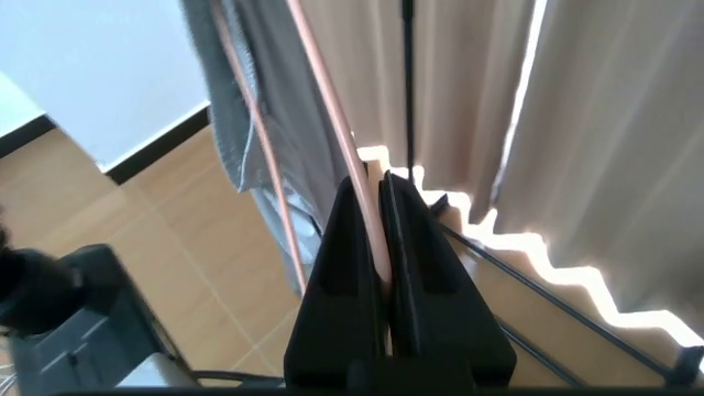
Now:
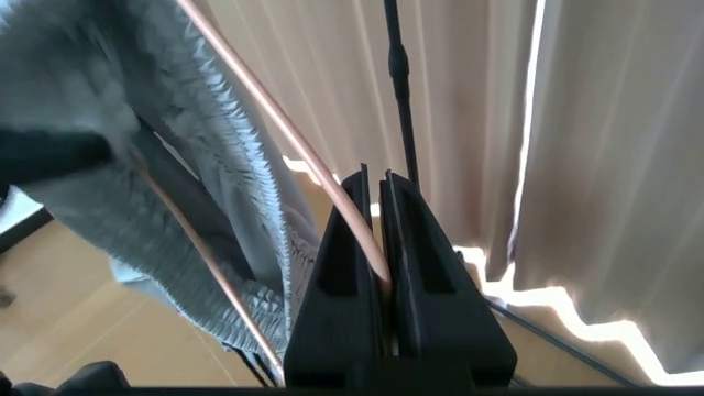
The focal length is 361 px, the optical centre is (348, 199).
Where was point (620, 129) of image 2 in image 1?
[617, 71]
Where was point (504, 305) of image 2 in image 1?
[482, 246]
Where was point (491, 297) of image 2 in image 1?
[470, 239]
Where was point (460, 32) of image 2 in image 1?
out of view
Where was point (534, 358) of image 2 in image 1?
[504, 295]
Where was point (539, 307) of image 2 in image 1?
[514, 251]
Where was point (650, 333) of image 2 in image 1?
[610, 279]
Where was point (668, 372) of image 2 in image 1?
[619, 311]
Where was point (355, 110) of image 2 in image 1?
[357, 39]
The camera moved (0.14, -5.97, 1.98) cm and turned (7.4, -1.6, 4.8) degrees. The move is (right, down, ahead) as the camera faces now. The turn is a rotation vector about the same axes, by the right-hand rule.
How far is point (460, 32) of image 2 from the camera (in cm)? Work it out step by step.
Match in image 1: out of view, so can't triangulate
Estimated depth ≈ 64.8 cm
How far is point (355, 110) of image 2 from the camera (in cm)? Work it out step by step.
Match in image 1: (357, 39)
Lens distortion: small
Without the rotation = (357, 39) rotated by (-7.4, 1.6, -4.8) degrees = (356, 91)
Parallax in y = 91 - 110 = -19 px
Pixels from centre = 91 - 199 = -108 px
Depth = (focal length * move down - pixels from centre * move ahead) / parallax = (361 * (-5.97) - (-108) * 1.98) / (-19) = (-2155.17 - (-213.84)) / (-19) = -1941.33 / (-19) = 102.2 cm
